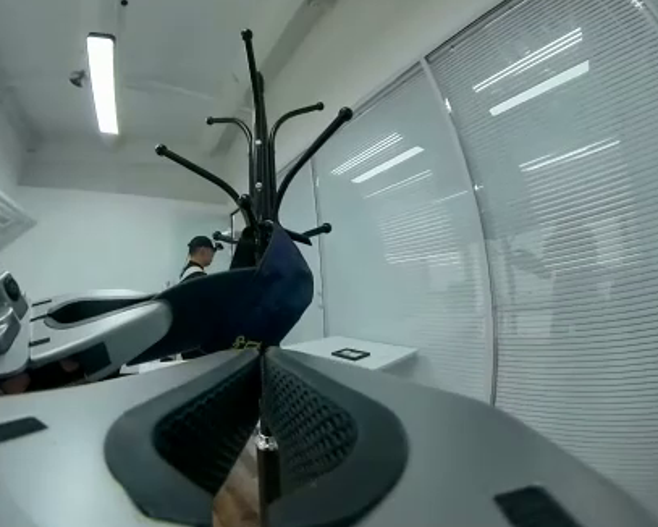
**Question:** Is the point at 442,75 nearer to the point the photo was taken from than the point at 236,70? (yes/no)
**Answer:** Yes

**Question:** Is the point at 198,86 nearer to the point the photo was taken from than the point at 241,49? (yes/no)
**Answer:** No

**Question:** the depth at the point at 277,59? [m]
**Answer:** 1.94 m

